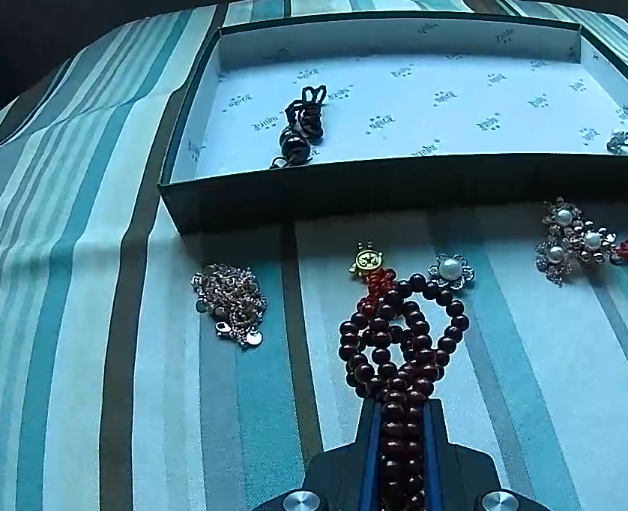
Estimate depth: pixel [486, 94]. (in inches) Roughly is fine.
Around 12 inches.
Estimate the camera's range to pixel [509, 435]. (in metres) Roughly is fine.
Its depth is about 0.16 metres.
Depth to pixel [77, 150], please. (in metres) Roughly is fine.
Pixel [77, 150] sits about 0.32 metres away.
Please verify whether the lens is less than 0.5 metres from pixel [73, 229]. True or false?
True.
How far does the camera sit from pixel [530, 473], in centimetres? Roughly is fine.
It's roughly 15 centimetres from the lens.
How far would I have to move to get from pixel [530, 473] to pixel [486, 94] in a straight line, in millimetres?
roughly 271 millimetres
